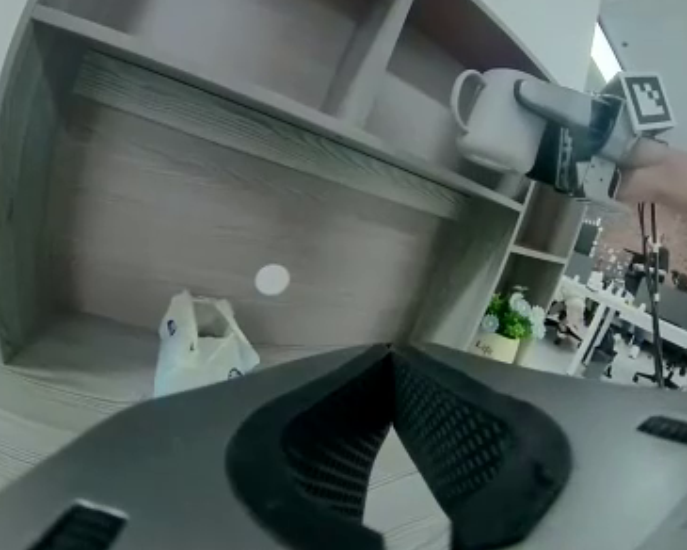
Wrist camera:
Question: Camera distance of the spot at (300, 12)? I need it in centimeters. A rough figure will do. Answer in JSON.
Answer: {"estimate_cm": 27}

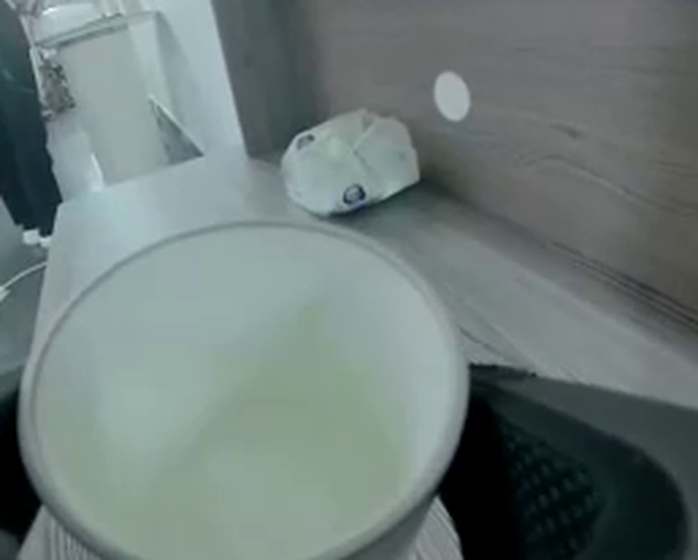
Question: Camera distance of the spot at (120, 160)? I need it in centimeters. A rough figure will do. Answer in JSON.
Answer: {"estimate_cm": 140}

